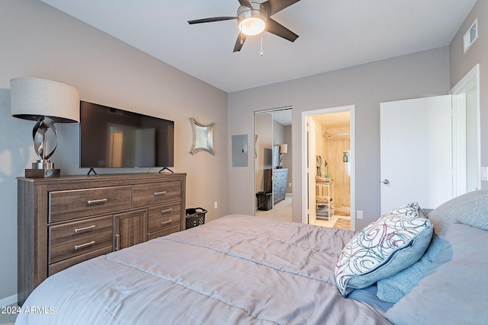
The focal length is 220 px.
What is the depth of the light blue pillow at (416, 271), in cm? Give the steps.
Opposite edges: (378, 298), (446, 242)
Physical size ≈ 33.3 cm
Apparent size = √((446 − 378)² + (298 − 242)²) = 88 px
Depth = focal length × physical size ÷ apparent size = 220 × 33.3 ÷ 88 = 83.2 cm
